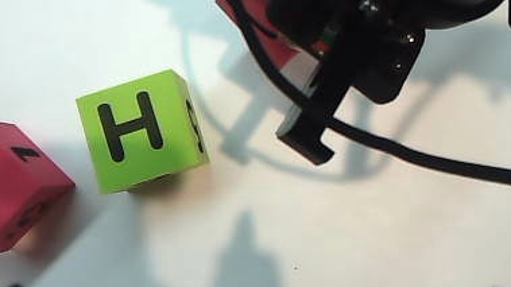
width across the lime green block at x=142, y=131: 54 mm
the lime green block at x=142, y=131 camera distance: 312 mm
